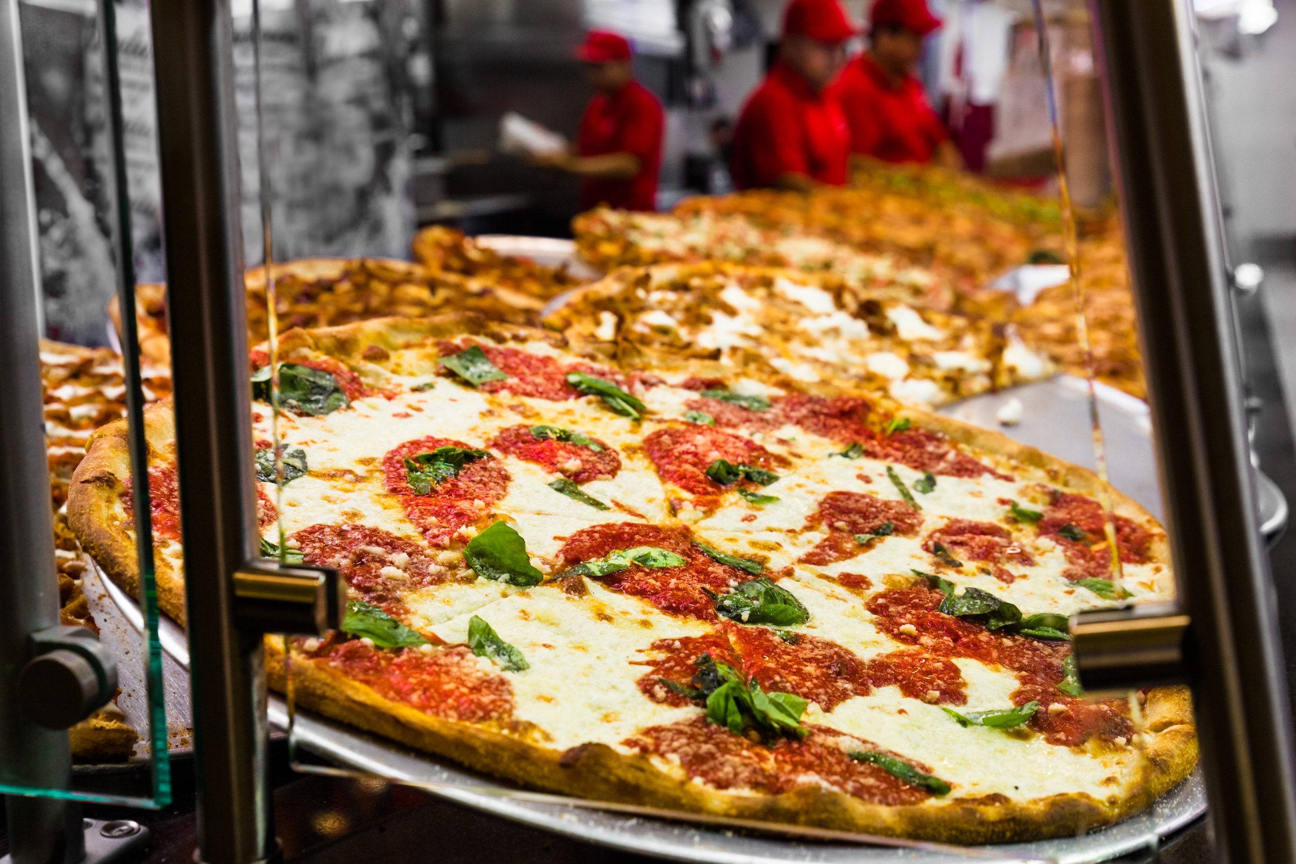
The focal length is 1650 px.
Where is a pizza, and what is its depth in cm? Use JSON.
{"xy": [683, 585], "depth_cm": 76.6}
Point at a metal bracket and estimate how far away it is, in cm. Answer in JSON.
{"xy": [1130, 647], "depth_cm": 50.9}
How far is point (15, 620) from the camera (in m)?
0.60
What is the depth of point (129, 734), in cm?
59.8
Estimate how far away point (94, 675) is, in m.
0.59
